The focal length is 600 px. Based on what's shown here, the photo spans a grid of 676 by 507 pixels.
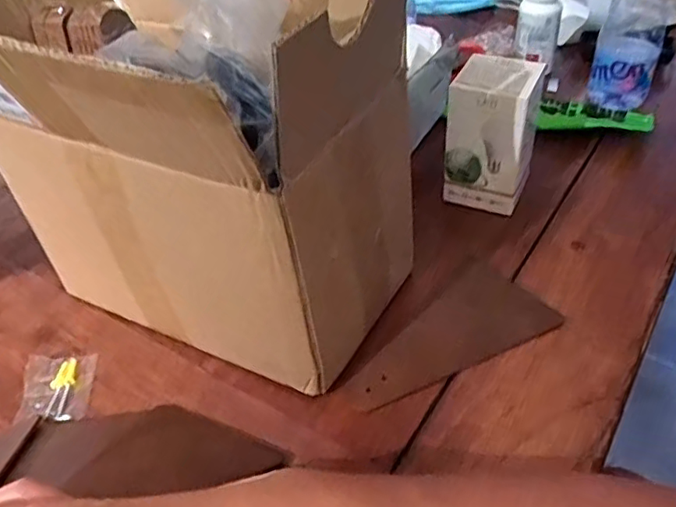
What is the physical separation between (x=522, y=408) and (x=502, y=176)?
8.42 inches

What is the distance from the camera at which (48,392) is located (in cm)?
44.1

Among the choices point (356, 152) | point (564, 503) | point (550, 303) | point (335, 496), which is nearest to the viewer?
point (335, 496)

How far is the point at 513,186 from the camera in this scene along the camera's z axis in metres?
0.531

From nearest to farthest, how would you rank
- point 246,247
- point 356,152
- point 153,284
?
point 246,247
point 356,152
point 153,284

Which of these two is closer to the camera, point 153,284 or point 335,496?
point 335,496

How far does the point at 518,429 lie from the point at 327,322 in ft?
0.475

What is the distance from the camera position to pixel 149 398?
436 mm

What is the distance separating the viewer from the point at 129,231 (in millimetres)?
389

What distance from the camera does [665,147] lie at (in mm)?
607

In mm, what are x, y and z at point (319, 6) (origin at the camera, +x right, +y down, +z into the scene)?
(-12, -167, 408)

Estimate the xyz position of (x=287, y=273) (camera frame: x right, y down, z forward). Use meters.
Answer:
(-0.028, 0.011, 0.339)

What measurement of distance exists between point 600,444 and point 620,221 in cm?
23.8

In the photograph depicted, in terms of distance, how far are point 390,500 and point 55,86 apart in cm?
25.4

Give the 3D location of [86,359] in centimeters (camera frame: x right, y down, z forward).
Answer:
(-19.0, 8.0, 46.5)

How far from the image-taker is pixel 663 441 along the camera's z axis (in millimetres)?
1151

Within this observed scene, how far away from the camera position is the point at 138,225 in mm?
378

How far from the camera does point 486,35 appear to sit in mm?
821

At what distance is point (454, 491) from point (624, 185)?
0.404 metres

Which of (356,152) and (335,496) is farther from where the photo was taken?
(356,152)

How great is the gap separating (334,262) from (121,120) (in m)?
0.144

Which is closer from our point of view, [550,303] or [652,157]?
[550,303]

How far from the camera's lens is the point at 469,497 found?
0.278 metres
